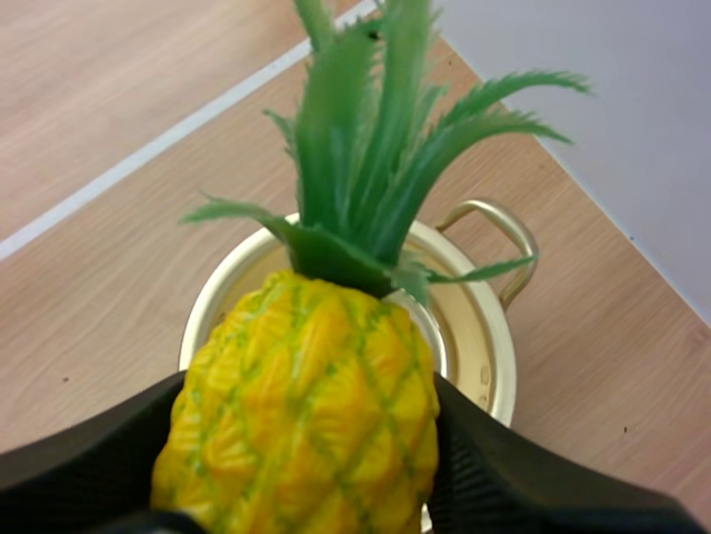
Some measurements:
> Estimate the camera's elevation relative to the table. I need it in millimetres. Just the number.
287
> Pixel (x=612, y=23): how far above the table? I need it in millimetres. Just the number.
0
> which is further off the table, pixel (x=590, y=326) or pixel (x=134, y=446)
pixel (x=134, y=446)
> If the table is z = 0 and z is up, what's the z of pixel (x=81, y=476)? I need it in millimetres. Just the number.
213
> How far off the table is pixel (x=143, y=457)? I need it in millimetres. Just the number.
195
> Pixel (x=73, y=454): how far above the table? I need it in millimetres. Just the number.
214
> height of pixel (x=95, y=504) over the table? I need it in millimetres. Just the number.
208
